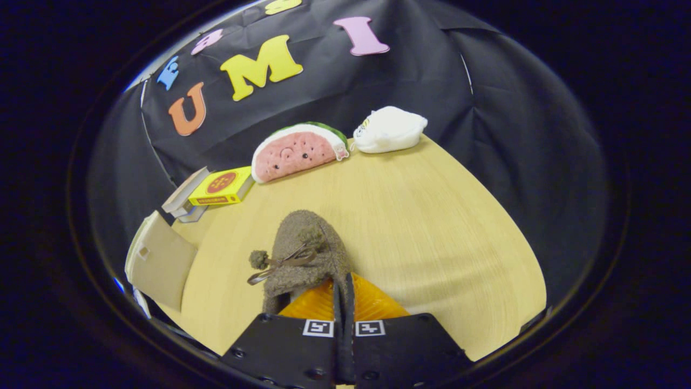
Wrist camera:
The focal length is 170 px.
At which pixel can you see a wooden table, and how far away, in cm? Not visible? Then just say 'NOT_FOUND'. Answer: (421, 232), 24 centimetres
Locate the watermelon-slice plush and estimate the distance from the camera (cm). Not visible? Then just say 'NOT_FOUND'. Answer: (297, 152), 45 centimetres
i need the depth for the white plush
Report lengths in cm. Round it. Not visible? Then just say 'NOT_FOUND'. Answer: 39 centimetres.
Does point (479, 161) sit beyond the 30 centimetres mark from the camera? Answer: yes
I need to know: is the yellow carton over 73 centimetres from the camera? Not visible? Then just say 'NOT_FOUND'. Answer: no
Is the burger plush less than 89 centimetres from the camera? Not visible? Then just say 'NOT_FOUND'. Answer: NOT_FOUND
